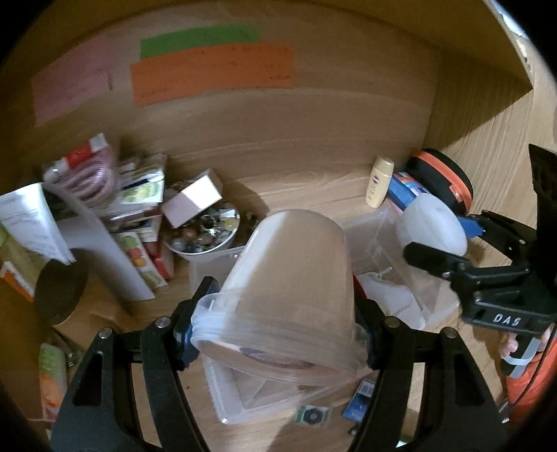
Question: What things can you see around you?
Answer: I can see a pale translucent container, a whitish bin, a metal bowl of small items, a small white box, colourful packets, a brown cylinder, a small cream bottle, a black-and-orange round object and another black gripper.

Question: Give me the depth of the point @ (202, 235). [centimeters] Just the number.
Answer: 24.7

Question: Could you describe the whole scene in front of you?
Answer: I'm looking down at a cluttered wooden surface, with my black gripper fingers on either side of a pale, rounded translucent object. Behind it is a pale tray or bin, and to the left are packets, papers and a metal bowl of small items. On the right, another black robotic gripper is next to a white round object.

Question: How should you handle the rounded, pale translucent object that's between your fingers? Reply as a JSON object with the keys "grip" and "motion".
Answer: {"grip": "gentle but steady, with pressure on both sides so the thin-looking walls don't get squashed", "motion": "slow and smooth, lifting it clear of the things around it before moving sideways"}

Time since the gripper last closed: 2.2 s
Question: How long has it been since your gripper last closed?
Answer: It has been 2.2 s since my gripper last closed.

